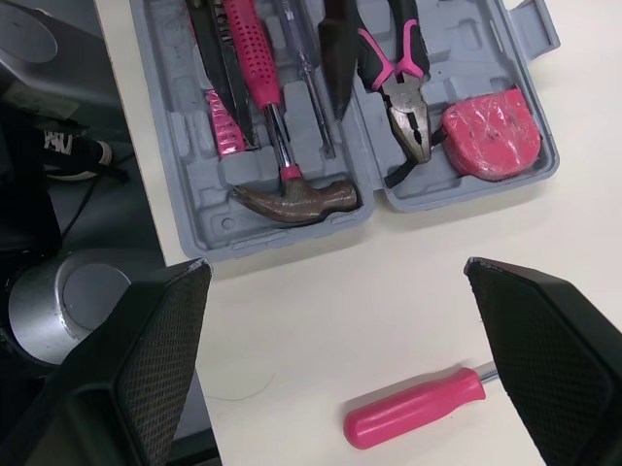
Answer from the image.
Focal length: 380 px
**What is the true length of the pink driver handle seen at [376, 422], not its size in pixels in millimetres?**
87 millimetres.

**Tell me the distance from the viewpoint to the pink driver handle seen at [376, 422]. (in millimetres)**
214 millimetres.

